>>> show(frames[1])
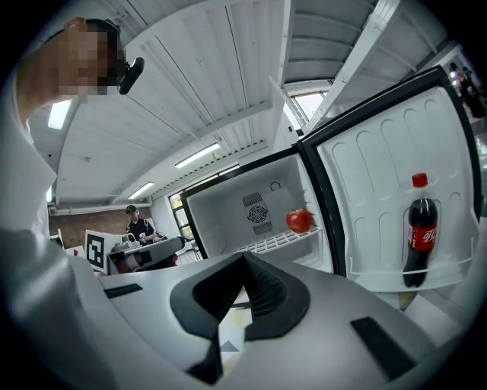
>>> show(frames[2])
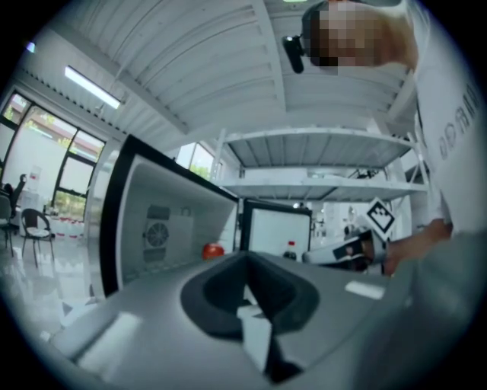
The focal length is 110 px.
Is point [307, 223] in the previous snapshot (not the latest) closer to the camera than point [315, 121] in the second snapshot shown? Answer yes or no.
Yes

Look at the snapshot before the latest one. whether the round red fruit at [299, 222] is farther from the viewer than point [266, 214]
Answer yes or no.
No

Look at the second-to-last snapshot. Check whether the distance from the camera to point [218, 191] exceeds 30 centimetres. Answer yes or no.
Yes

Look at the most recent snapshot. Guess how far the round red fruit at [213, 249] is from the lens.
36.3 centimetres

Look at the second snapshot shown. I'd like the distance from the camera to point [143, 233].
27.5 centimetres

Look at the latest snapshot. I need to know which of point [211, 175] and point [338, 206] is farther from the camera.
Point [338, 206]

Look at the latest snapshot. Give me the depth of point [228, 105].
154.8 centimetres

